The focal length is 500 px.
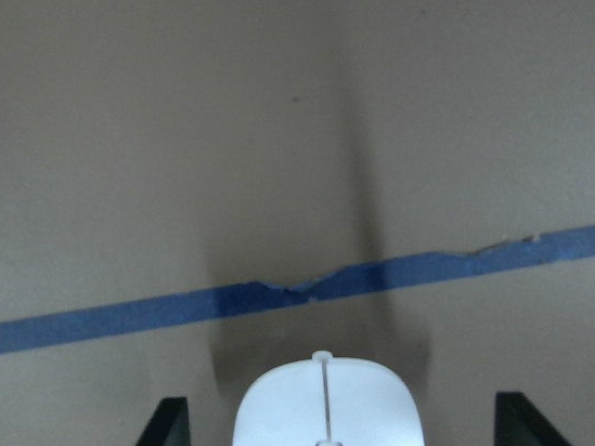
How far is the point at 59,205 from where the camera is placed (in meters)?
0.14

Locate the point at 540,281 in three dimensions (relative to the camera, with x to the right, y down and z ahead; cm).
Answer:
(7.5, 1.8, 15.6)

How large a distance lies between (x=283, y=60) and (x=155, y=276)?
72 mm

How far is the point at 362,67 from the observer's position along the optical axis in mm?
138

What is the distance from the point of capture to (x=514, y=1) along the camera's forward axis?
13.6 cm

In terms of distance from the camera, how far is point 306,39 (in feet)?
0.45

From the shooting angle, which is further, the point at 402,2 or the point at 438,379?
the point at 438,379

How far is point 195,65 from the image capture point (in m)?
0.14

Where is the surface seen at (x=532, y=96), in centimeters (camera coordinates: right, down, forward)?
(6.7, -3.6, 14.2)

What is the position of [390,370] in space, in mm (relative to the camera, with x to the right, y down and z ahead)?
(27, 43, 148)

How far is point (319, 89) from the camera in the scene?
13.9 centimetres

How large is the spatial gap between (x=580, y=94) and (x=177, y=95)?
0.11 metres

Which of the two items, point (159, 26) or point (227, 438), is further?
point (227, 438)

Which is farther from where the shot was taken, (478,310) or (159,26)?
(478,310)

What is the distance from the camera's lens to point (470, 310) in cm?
15.7

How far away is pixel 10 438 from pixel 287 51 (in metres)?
0.15

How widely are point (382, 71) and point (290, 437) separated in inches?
4.15

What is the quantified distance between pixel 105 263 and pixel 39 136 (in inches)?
1.56

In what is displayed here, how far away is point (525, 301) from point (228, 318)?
0.09m

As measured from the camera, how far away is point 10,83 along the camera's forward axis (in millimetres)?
135

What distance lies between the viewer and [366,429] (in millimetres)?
141
